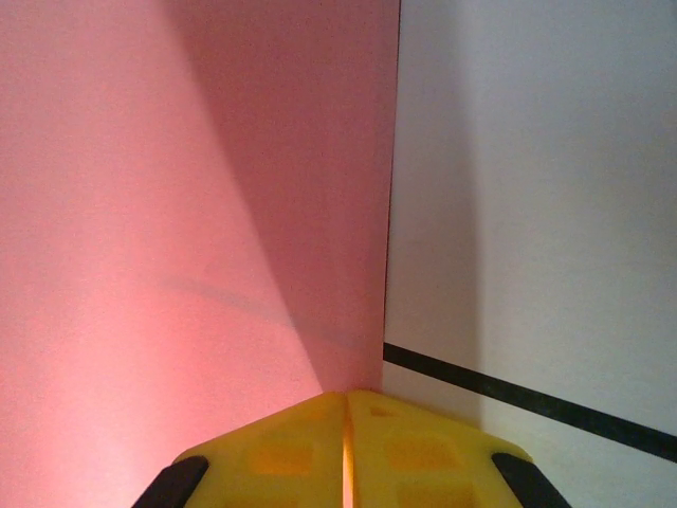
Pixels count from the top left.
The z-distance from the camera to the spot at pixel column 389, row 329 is 0.082 m.
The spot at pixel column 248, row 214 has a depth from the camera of 0.098 m.
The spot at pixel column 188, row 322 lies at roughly 0.122 m from the camera.
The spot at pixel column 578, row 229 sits 0.059 m from the camera.
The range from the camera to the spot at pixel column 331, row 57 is 0.078 m.
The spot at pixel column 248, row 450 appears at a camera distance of 0.068 m.
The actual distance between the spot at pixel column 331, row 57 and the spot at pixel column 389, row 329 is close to 0.053 m.
